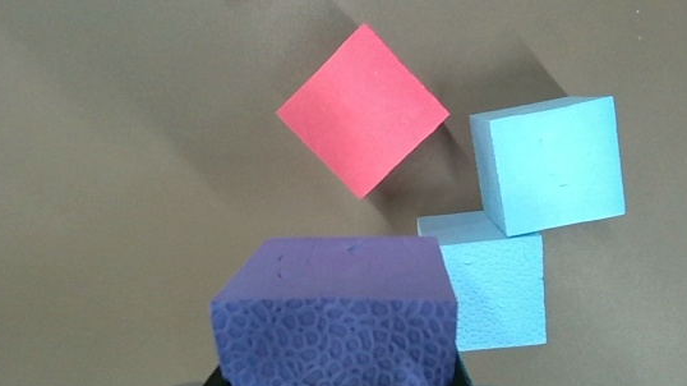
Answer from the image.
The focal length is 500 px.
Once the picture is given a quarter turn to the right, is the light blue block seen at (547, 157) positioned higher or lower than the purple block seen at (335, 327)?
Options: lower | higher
lower
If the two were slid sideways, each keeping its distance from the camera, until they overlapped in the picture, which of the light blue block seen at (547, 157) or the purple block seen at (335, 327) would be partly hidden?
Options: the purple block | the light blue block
the light blue block
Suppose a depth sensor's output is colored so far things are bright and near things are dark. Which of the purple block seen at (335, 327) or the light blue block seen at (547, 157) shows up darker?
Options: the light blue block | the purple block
the purple block
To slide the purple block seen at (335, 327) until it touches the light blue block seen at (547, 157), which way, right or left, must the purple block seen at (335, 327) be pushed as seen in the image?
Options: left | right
right
